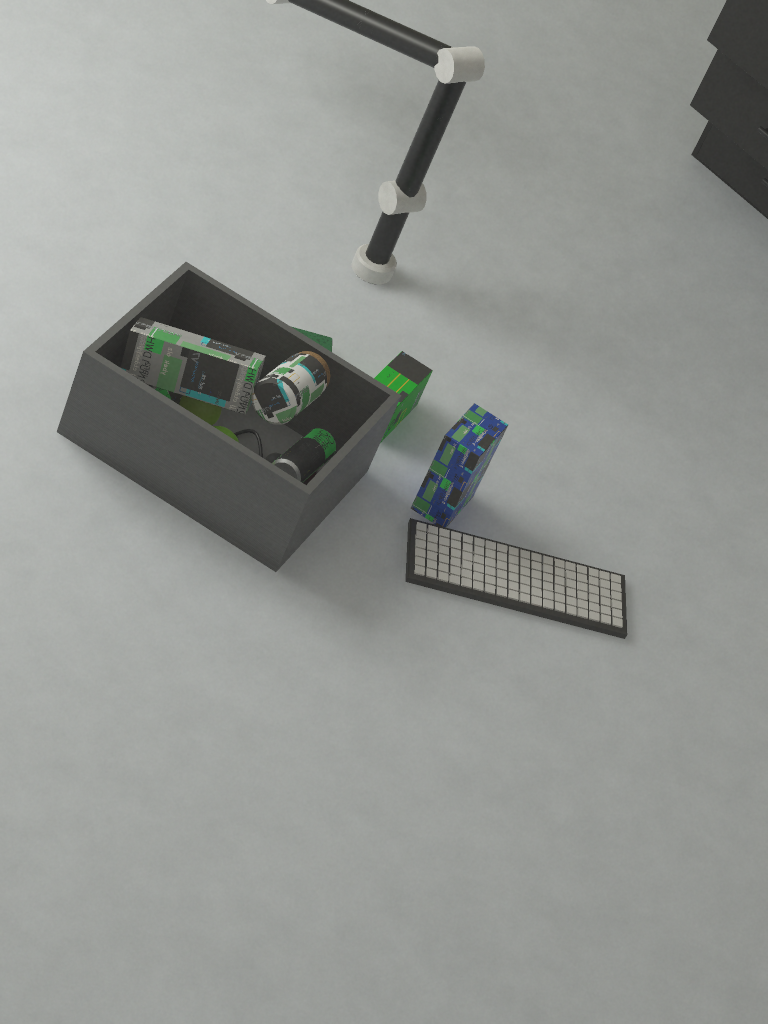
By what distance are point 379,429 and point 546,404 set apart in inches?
18.61

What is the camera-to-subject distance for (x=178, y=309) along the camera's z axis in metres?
4.128

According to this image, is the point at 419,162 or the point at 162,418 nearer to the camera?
the point at 162,418

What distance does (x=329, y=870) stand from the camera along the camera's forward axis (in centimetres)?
356.0

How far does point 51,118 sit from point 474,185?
2.573 ft

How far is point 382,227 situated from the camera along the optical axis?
4.413 metres

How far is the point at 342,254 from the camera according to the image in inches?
177.42

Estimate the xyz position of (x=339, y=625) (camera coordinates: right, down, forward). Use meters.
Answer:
(-0.066, 0.168, 3.887)

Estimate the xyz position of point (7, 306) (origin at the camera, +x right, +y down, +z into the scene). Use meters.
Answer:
(-0.593, -0.324, 4.141)

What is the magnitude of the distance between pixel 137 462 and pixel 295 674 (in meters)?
0.417

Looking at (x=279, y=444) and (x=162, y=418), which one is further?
(x=279, y=444)

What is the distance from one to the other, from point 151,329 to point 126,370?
2.84 inches

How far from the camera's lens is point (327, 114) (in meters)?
4.778

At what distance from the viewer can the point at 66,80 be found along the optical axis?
459.8 centimetres

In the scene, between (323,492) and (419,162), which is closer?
(323,492)

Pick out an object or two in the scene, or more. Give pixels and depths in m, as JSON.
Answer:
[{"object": "box", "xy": [459, 466], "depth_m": 4.023}, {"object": "jar", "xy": [290, 387], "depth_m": 3.902}]

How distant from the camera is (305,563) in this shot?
3955 mm

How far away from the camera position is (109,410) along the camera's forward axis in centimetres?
390.5
